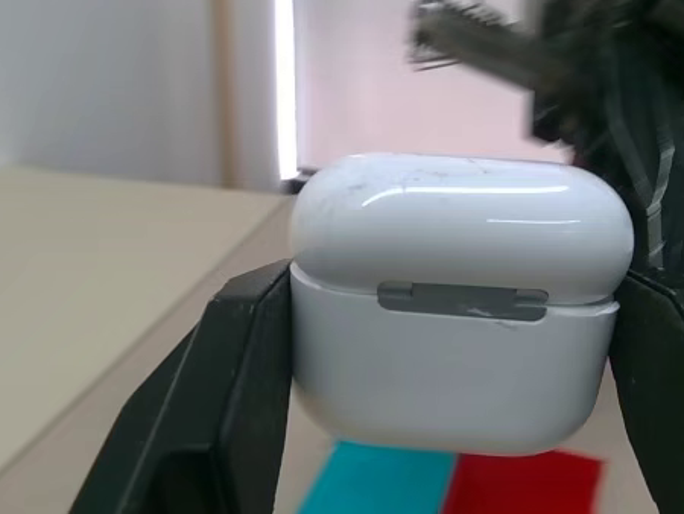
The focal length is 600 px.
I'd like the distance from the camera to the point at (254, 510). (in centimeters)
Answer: Around 7.0 centimeters.
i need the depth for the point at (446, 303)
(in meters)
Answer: Around 0.084 meters.
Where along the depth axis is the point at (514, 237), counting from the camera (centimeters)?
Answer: Around 7.9 centimeters.
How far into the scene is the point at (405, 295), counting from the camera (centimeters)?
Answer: Around 8.5 centimeters.
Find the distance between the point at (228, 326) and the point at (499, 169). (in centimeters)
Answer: Around 4.4 centimeters.
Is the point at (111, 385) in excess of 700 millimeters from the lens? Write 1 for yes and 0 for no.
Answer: 0
